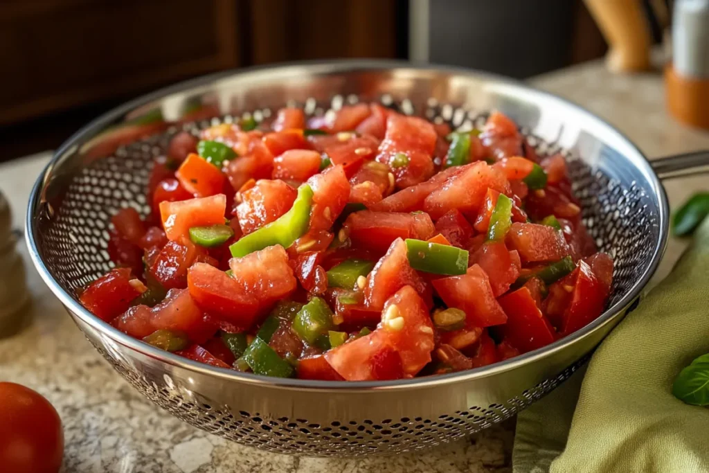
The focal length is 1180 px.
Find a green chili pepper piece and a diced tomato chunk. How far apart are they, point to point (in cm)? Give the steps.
Green chili pepper piece: pixel (279, 227), depth: about 46.2 cm
Diced tomato chunk: pixel (386, 228), depth: about 46.2 cm
Difference across the image: about 4.2 cm
Depth difference = 46.2 - 46.2 = 0.0 cm
Distance = sqrt(difference across the image^2 + depth difference^2) = sqrt(4.2^2 + 0.0^2) = 4.2 cm
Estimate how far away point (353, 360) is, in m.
0.421
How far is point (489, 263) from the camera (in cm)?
45.9
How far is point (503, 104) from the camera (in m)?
0.590
